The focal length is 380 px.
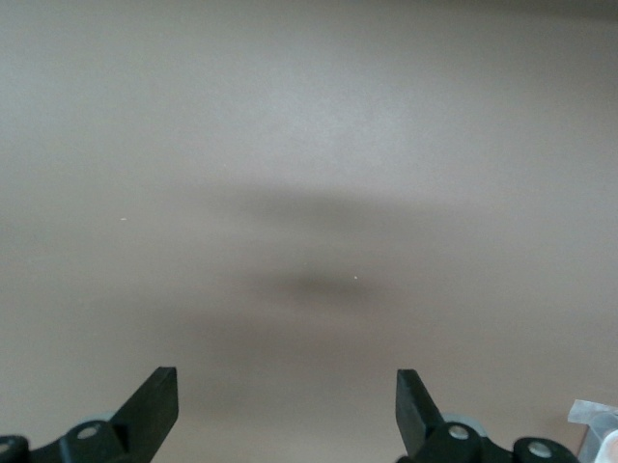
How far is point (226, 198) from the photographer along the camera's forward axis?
0.41m

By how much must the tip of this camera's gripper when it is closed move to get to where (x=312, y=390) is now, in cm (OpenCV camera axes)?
(1.1, 13.0, 30.0)

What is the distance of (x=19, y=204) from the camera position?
42.8 cm

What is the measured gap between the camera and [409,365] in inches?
17.70

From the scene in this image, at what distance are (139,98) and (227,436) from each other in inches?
16.71

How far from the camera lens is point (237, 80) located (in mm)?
387

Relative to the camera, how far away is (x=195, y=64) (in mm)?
385

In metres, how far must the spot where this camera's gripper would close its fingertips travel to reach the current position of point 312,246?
0.26

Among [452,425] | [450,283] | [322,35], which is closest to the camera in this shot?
[452,425]

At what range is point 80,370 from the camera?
474mm

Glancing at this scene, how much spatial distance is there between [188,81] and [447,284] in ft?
1.17

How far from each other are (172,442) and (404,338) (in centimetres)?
33.5

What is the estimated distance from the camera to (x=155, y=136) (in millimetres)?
404

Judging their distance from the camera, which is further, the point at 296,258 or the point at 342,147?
the point at 296,258

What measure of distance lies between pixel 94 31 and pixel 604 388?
0.70 m

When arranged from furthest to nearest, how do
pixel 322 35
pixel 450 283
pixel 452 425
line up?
pixel 450 283, pixel 322 35, pixel 452 425

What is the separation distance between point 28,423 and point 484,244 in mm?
623

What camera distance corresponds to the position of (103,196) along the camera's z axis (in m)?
0.42

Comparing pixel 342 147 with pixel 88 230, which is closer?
pixel 342 147

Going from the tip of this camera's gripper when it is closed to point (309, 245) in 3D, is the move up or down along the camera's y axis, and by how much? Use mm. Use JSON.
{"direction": "up", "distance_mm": 51}

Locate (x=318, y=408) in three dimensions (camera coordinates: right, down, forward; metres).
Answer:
(0.008, 0.218, 0.469)

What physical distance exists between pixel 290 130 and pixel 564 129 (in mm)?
283

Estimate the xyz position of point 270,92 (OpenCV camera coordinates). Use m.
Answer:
(-0.043, -0.149, 0.387)

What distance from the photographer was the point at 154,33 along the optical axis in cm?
38.0

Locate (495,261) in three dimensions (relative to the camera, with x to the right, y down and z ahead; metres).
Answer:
(0.205, 0.029, 0.416)

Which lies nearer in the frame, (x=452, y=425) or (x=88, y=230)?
(x=452, y=425)

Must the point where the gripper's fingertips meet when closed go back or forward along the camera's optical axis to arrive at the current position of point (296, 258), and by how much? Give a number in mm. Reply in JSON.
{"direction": "forward", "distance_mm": 262}
